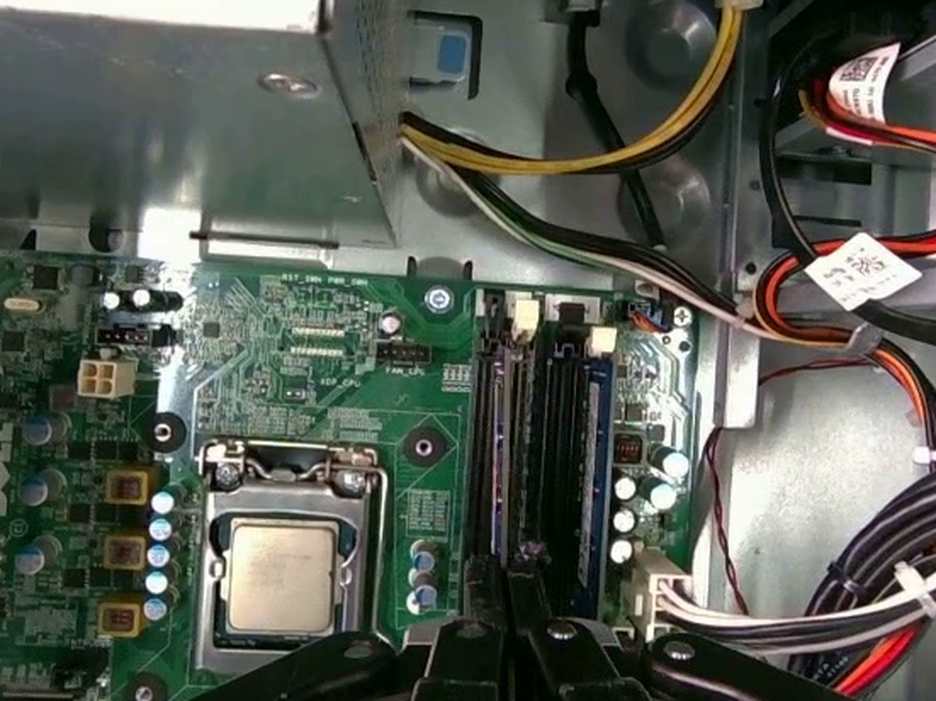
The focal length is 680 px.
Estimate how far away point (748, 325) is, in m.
0.19
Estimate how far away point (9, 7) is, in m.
0.06
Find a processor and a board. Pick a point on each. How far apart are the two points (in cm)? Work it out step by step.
Processor: at (281, 576), depth ≈ 18.8 cm
Board: at (347, 347), depth ≈ 19.6 cm
Offset across the image ≈ 6.6 cm
Depth offset = 19.6 − 18.8 = 0.8 cm
Distance = √(offset across the image² + depth offset²) = √(6.6² + 0.8²) = 6.6 cm
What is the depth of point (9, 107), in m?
0.08
